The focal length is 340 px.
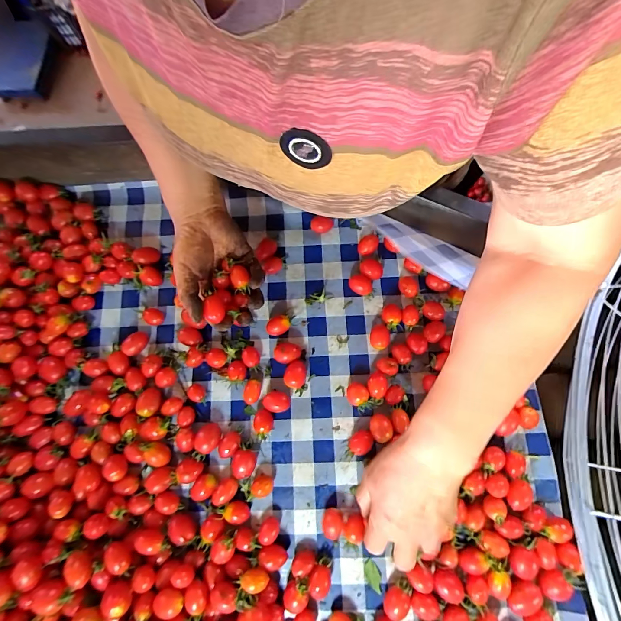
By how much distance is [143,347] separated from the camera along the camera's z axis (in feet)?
1.408

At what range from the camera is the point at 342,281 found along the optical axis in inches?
17.37

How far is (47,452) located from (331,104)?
46.4 cm

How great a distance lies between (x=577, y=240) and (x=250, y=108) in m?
0.227

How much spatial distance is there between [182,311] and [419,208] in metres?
0.308

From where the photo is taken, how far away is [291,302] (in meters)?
0.435

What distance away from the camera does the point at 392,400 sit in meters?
0.395

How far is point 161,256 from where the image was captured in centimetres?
45.3

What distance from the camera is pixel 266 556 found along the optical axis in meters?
0.362

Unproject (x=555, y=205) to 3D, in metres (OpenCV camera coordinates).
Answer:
(0.140, -0.060, 0.194)

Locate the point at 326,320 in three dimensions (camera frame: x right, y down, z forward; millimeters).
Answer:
(20, 12, 429)

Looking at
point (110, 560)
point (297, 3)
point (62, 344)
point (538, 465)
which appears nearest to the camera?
point (297, 3)

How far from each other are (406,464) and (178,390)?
278 mm

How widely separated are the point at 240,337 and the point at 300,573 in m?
0.264

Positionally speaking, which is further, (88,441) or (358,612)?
(88,441)

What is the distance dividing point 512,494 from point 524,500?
0.039 feet

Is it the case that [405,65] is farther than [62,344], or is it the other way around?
[62,344]

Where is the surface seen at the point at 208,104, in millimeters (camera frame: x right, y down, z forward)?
(-71, -143, 236)

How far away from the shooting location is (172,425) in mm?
411

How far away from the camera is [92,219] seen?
46.1cm

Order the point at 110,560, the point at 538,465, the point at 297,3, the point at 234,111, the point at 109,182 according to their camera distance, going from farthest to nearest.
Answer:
1. the point at 109,182
2. the point at 538,465
3. the point at 110,560
4. the point at 234,111
5. the point at 297,3

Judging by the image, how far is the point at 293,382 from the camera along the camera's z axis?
396mm

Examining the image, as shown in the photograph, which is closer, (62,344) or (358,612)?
(358,612)
